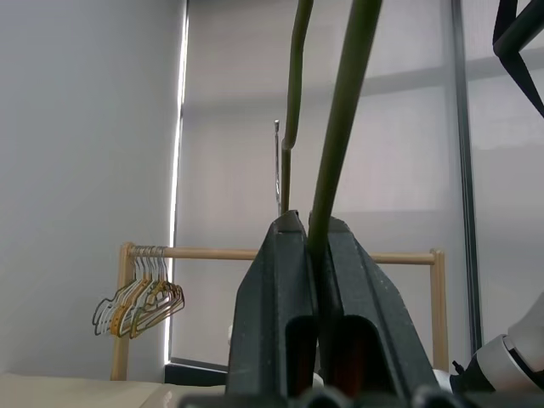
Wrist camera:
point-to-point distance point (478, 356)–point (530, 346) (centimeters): 5.9
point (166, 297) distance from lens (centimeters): 95.4
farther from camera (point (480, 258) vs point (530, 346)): point (480, 258)
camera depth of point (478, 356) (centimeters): 34.4
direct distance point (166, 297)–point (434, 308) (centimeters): 70.1
